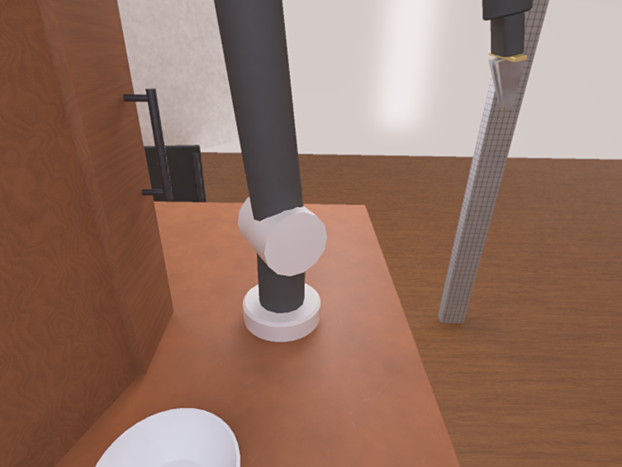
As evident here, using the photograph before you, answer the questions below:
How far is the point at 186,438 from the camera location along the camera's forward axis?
0.38 m

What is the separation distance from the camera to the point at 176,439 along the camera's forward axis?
0.38m

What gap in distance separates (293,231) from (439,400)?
4.249ft

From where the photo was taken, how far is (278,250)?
1.514 ft

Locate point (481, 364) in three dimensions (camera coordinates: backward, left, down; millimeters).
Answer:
(-1620, -744, 573)

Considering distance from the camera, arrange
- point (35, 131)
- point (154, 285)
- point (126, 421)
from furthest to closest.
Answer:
point (154, 285), point (126, 421), point (35, 131)

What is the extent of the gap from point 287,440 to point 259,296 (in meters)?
0.20

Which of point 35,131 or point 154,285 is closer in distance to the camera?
point 35,131

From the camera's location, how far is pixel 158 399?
43.8 cm

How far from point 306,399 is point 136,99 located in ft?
1.30

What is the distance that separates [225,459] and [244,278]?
344mm

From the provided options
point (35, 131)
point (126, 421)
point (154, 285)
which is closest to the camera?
point (35, 131)

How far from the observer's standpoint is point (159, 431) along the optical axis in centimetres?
37.3

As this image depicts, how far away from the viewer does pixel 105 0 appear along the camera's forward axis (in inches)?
14.47

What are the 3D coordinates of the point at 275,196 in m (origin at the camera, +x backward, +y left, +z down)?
(-0.447, 0.043, -0.045)

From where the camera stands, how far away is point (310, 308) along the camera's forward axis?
542 mm

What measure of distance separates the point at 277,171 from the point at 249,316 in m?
0.22

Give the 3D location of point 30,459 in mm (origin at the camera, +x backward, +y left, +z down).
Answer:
(-339, 258, 208)

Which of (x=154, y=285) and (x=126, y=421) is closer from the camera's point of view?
(x=126, y=421)

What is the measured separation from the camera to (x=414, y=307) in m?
1.97

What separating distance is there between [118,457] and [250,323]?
0.734 feet

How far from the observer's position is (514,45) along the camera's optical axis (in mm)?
557
